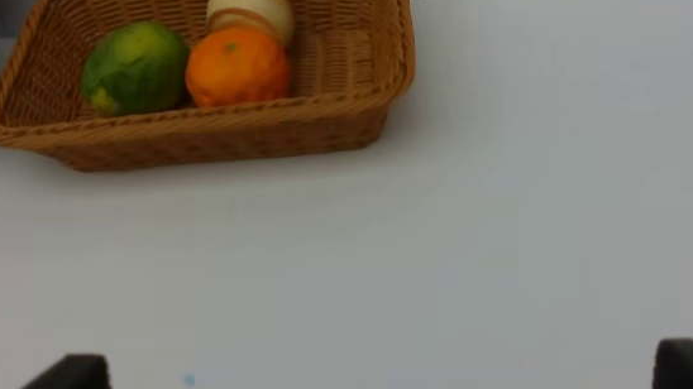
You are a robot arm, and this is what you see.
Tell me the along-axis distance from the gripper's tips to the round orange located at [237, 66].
42.5 centimetres
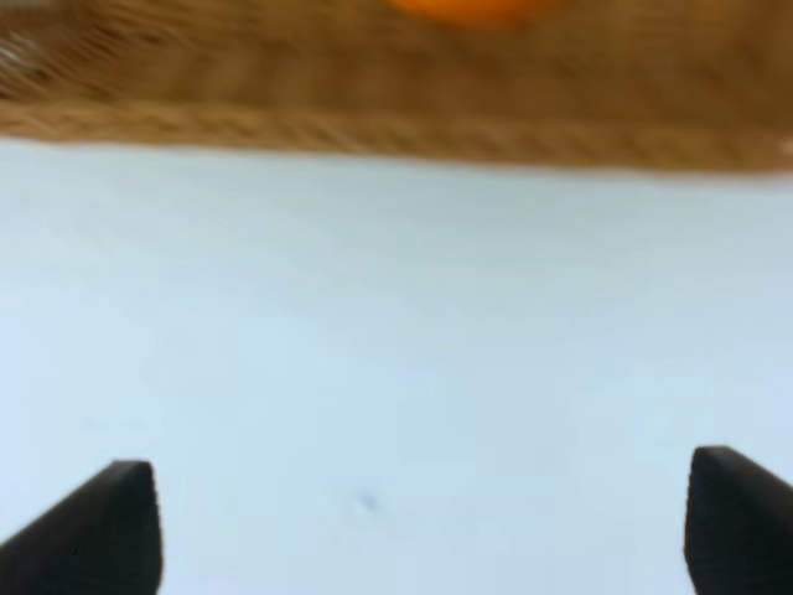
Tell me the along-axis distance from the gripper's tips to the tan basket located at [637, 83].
15.7 centimetres
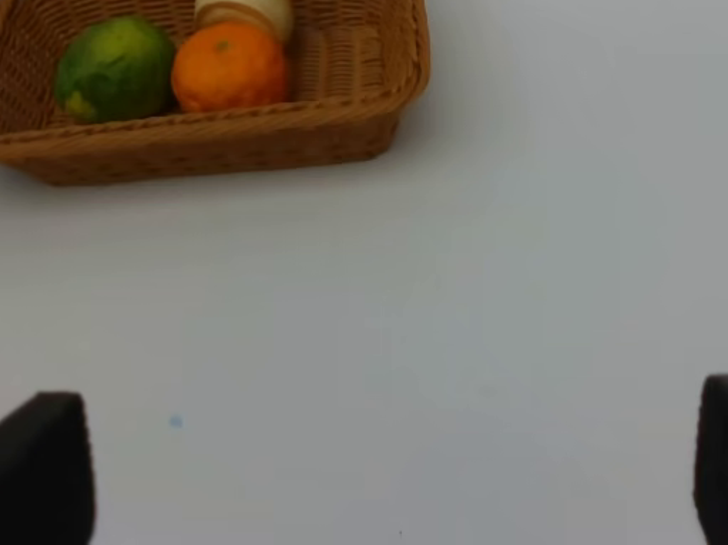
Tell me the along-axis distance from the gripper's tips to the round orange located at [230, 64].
42.6 centimetres
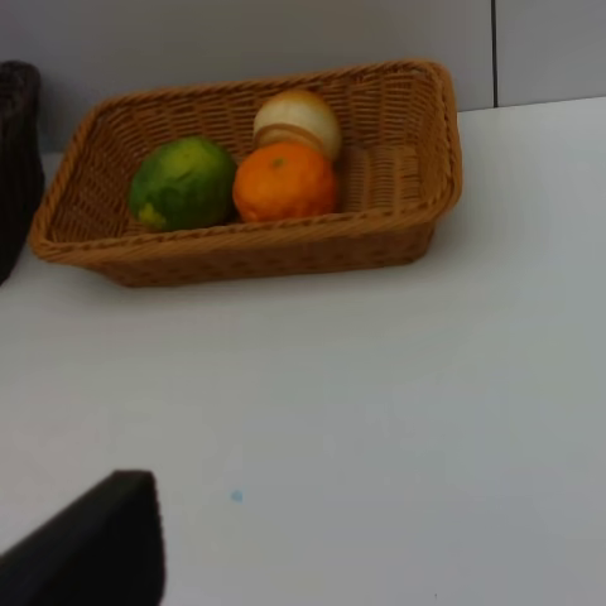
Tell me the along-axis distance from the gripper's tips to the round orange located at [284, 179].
42.5 centimetres
